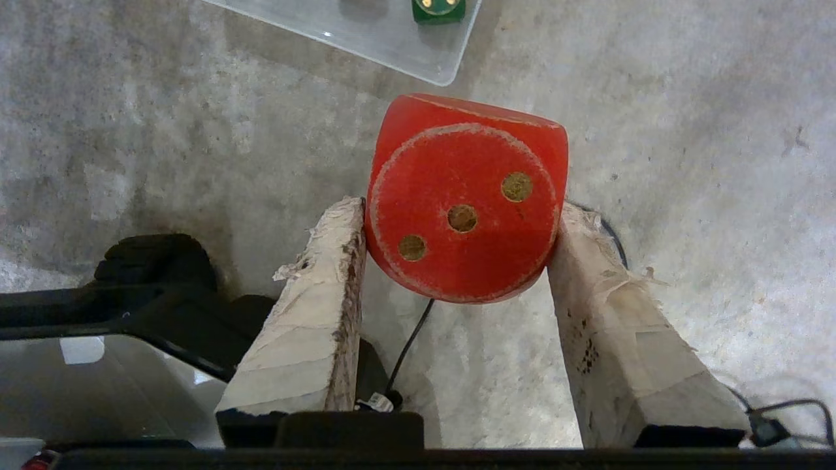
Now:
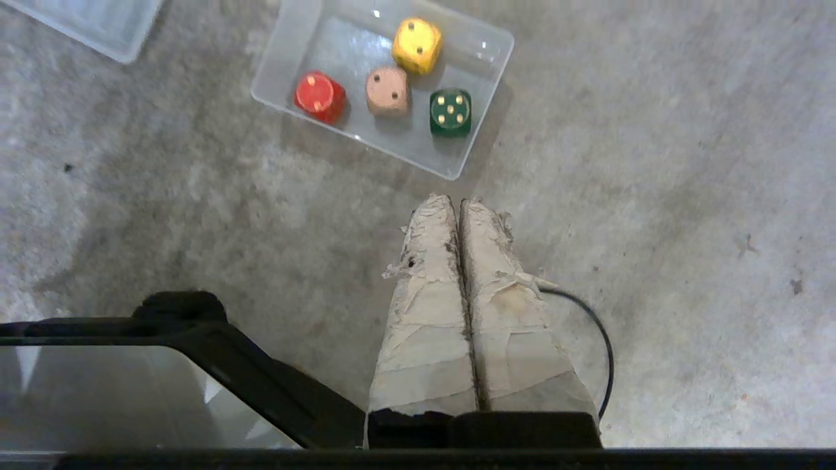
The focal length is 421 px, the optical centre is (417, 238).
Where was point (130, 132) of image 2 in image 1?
[34, 41]
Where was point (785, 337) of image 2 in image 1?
[818, 239]
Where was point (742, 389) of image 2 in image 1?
[761, 293]
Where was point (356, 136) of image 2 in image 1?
[321, 30]
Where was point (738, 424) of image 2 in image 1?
[750, 326]
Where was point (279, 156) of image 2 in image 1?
[230, 64]
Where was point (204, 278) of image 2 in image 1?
[173, 215]
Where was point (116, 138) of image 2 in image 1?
[19, 51]
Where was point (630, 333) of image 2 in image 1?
[648, 245]
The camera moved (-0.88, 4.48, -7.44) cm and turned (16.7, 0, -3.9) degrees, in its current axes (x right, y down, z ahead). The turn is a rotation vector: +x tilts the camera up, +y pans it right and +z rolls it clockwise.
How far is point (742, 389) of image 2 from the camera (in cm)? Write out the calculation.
Same point in image 1: (761, 293)
Lens distortion: small
Corrected for the turn = (761, 293) rotated by (-16.7, 0, 3.9) degrees = (785, 453)
Shift in y = 453 − 389 = 64 px
Pixels from centre = 453 − 238 = 215 px
Depth = (focal length × move down − pixels from centre × move ahead) / shift = (421 × 4.48 − 215 × (-7.44)) / 64 = (1886.08 − (-1599.6)) / 64 = 3485.68 / 64 = 54.5 cm
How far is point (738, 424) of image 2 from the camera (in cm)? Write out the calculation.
Same point in image 1: (750, 326)
Lens distortion: small
Corrected for the turn = (750, 326) rotated by (-16.7, 0, 3.9) degrees = (779, 493)
Shift in y = 493 − 424 = 69 px
Pixels from centre = 493 − 238 = 255 px
Depth = (focal length × move down − pixels from centre × move ahead) / shift = (421 × 4.48 − 255 × (-7.44)) / 69 = (1886.08 − (-1897.2)) / 69 = 3783.28 / 69 = 54.8 cm
